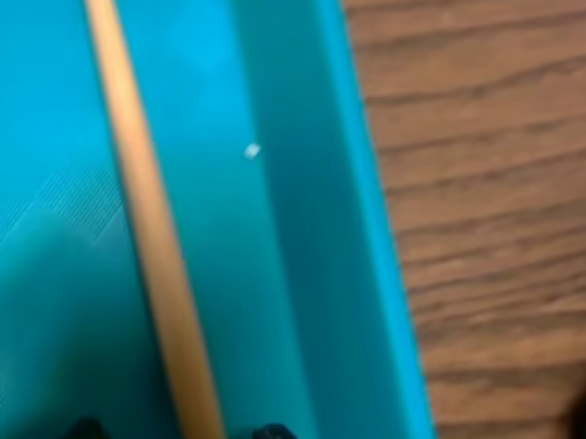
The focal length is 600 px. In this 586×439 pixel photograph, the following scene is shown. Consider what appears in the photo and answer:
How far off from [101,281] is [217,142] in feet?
0.109

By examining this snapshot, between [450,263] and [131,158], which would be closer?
[131,158]

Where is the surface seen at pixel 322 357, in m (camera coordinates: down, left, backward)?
(0.024, -0.005, -0.107)

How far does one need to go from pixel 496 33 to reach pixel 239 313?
8.3 cm

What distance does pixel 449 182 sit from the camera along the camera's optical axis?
0.421 feet

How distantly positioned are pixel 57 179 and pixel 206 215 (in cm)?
2.7

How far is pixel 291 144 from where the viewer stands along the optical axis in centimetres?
10.9

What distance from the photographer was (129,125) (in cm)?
10.4

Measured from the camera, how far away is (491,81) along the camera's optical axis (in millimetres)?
135

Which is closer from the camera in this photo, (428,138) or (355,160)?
(355,160)

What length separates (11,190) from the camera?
97mm

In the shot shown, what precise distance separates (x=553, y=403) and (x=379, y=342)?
1.92 inches

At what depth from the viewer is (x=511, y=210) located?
0.432ft

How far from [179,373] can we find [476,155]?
0.075m

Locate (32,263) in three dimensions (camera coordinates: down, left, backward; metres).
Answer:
(0.007, 0.044, -0.096)

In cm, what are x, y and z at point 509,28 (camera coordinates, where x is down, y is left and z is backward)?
(-4.1, -4.5, -13.9)

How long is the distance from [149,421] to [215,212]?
0.127 ft

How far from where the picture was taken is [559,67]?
0.141m

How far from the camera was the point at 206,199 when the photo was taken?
108 mm

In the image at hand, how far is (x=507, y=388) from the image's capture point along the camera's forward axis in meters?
0.125
